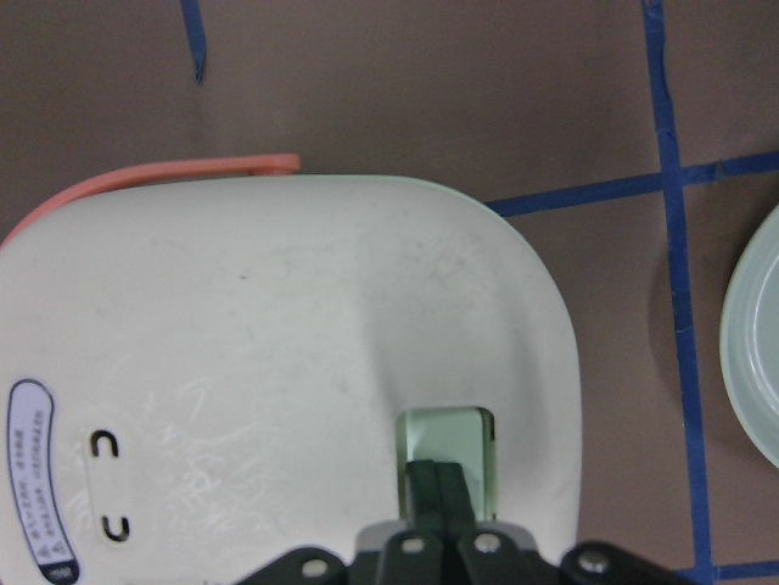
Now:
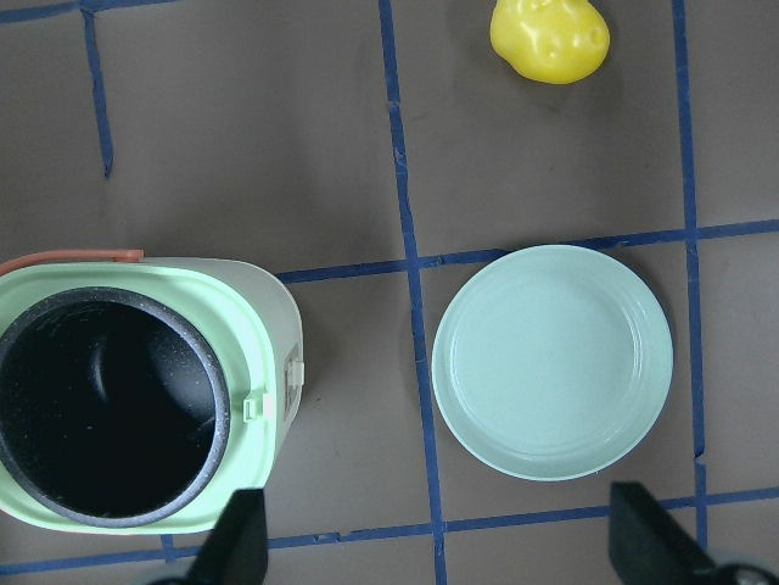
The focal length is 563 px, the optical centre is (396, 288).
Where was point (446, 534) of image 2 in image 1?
[717, 582]
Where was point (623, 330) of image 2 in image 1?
out of view
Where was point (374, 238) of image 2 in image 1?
[610, 141]
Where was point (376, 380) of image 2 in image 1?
[613, 363]
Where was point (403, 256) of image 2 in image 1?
[657, 167]
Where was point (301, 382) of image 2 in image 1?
hidden
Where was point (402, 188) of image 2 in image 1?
[656, 56]
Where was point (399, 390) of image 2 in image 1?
[649, 376]
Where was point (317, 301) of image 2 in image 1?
hidden
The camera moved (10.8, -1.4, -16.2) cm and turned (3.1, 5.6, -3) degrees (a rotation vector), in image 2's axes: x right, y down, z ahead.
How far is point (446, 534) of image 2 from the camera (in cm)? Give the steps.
In image 1: (717, 582)
Lens distortion: small
Corrected for the turn = (717, 582) rotated by (-3.1, -5.6, 3) degrees = (640, 621)
Shift in x = 640 - 446 = 194 px
Pixels from centre = 640 - 396 = 244 px
Depth = (focal length * move right - pixels from centre * move ahead) / shift = (563 * 10.8 - 244 * (-16.2)) / 194 = (6080.4 - (-3952.8)) / 194 = 10033.2 / 194 = 51.7 cm
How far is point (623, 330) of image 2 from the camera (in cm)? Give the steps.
In image 1: out of view, so can't triangulate
Depth by eye: about 47.9 cm
